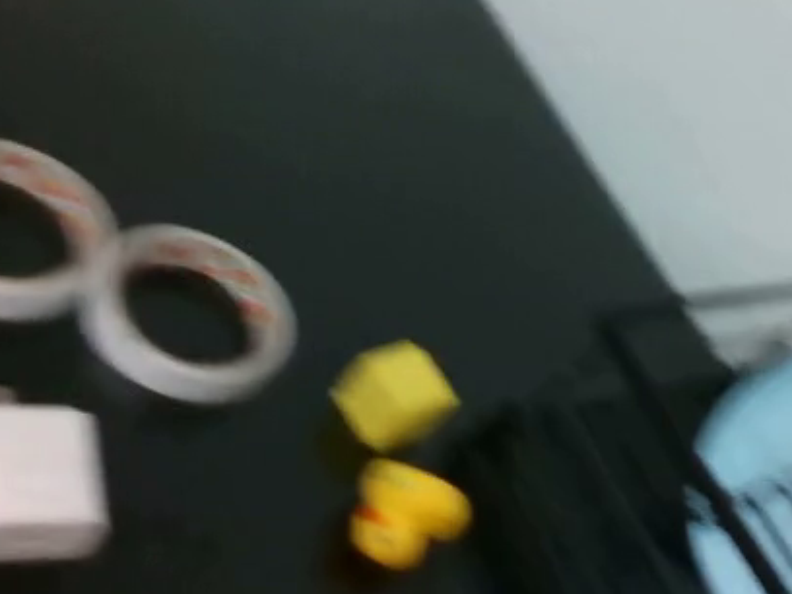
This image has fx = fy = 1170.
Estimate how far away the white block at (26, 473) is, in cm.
43.2
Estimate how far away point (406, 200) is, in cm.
69.6
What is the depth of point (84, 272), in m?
0.521
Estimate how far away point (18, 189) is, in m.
0.542
